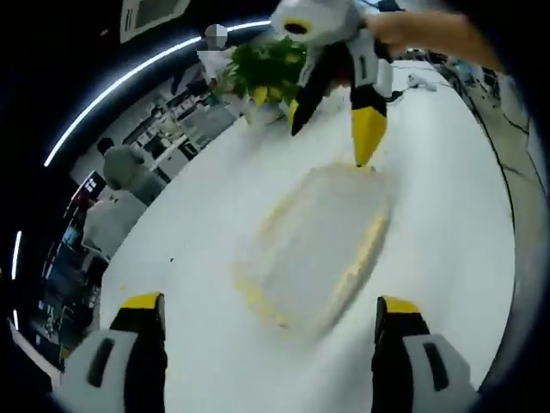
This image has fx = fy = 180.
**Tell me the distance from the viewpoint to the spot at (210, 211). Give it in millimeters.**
425

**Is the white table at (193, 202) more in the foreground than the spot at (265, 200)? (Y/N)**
N

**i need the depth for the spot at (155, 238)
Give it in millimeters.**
504

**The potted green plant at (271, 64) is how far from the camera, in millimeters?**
369

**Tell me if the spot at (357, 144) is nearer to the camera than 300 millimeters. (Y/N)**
Y

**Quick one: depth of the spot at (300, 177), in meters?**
0.35

